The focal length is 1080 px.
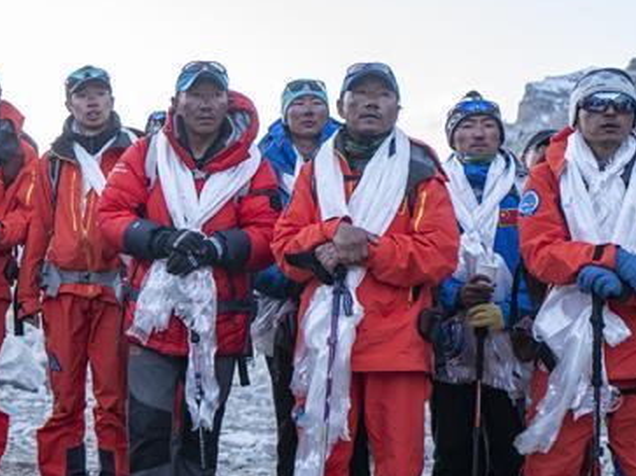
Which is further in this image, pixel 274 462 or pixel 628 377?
pixel 274 462

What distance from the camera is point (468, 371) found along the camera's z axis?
7.37 meters

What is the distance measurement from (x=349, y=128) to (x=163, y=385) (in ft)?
6.49

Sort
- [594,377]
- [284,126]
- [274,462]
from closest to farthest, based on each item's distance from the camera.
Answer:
1. [594,377]
2. [284,126]
3. [274,462]

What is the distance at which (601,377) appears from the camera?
6.19 m

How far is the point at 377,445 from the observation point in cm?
630

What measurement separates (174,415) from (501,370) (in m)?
2.15

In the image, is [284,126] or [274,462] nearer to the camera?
[284,126]

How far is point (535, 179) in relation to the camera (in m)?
6.58

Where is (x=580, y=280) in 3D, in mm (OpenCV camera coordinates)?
(1393, 222, 6176)

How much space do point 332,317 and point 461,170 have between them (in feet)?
7.50

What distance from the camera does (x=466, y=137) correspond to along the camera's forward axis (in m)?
8.26

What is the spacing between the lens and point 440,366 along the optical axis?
290 inches

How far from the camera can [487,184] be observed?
7995mm

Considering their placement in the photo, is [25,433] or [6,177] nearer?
[6,177]

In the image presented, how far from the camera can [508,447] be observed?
25.5 feet

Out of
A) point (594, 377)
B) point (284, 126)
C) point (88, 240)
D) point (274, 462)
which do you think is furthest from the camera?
point (274, 462)

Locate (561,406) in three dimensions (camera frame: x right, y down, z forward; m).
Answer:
(1.29, 0.91, 6.24)

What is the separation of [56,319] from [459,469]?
284cm

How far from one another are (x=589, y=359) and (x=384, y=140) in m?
1.68

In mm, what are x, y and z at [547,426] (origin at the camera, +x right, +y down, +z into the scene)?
(1228, 1020, 6281)

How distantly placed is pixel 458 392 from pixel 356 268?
5.23ft

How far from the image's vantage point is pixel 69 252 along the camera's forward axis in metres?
7.26
